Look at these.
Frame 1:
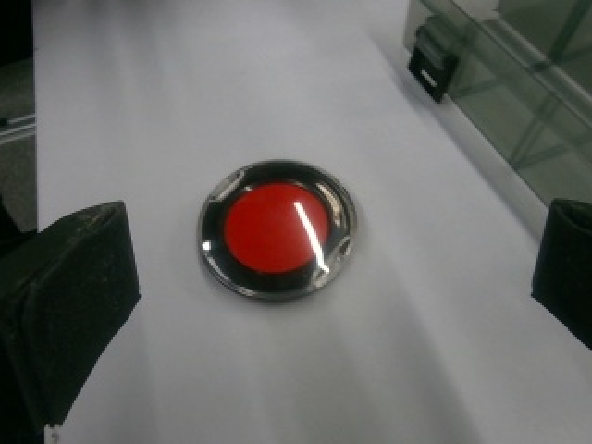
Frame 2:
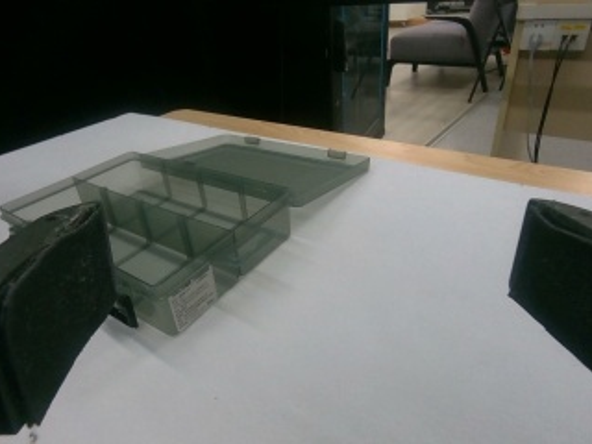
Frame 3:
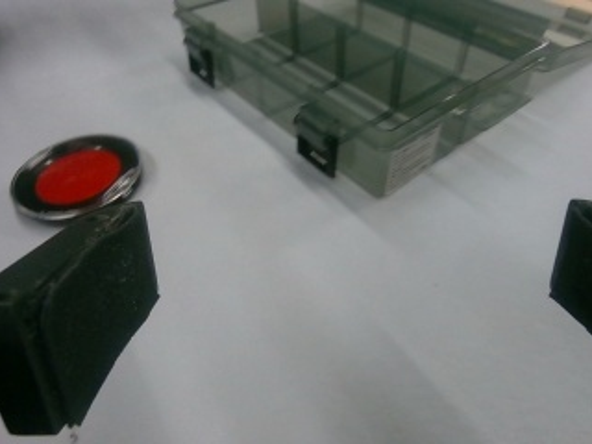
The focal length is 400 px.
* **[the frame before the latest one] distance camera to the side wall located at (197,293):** 24.1 cm
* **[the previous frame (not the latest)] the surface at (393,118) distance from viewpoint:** 274.2 cm
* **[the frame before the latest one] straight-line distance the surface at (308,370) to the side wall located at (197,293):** 8.0 cm
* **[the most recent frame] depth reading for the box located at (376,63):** 23.5 cm
